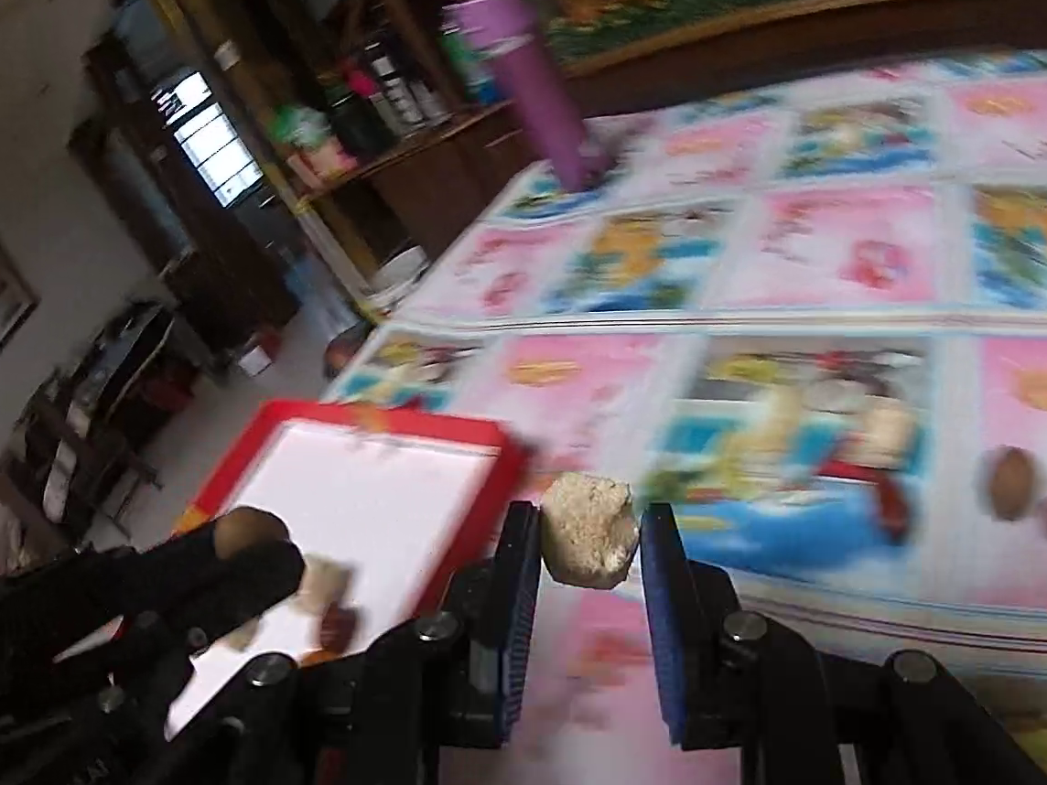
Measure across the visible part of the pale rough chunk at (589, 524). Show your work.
Real size ~ 2.5 cm
Opposite edges: (589, 474), (589, 588)
Size in pixels = 588 - 474 = 114 px
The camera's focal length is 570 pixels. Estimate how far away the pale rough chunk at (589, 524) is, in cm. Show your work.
Distance from the camera = focal length * real size / size in pixels = 570 * 2.5 / 114 = 12.5 cm
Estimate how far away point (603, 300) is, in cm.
37.4
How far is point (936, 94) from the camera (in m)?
0.371
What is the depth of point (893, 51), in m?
0.910
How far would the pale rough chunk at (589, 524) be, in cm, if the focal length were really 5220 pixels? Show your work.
Distance from the camera = focal length * real size / size in pixels = 5220 * 2.5 / 114 = 114.5 cm
